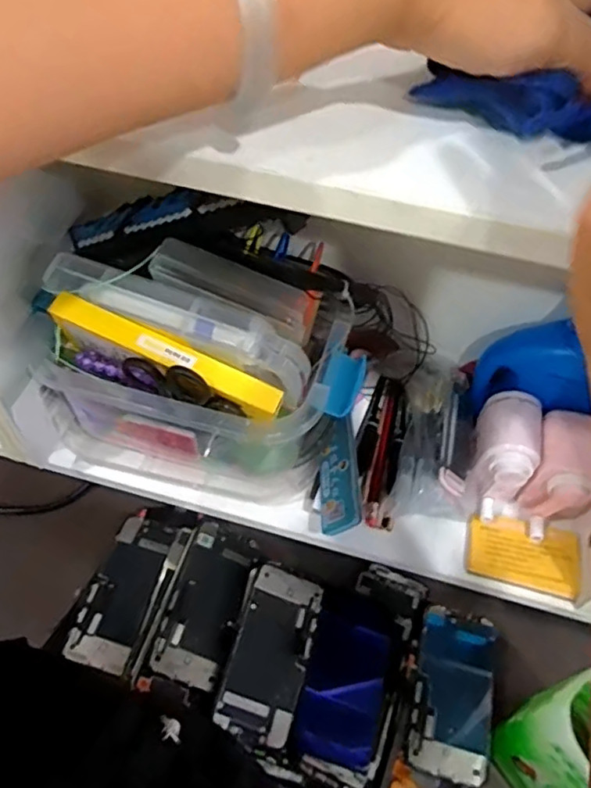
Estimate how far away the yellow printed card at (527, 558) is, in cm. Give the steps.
Opposite edges: (466, 543), (581, 569)
True size ≈ 10.1 cm
Size in the image = √((581 − 466)² + (569 − 543)²) = 118 px
Focal length ≈ 600 px
Distance from the camera = focal length × true size / size in the image = 600 × 10.1 / 118 = 51.4 cm
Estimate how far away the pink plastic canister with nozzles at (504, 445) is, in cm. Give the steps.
Opposite edges: (516, 391), (495, 511)
True size ≈ 10.5 cm
Size in the image = √((516 − 495)² + (511 − 391)²) = 122 px
Distance from the camera = focal length × true size / size in the image = 600 × 10.5 / 122 = 51.6 cm
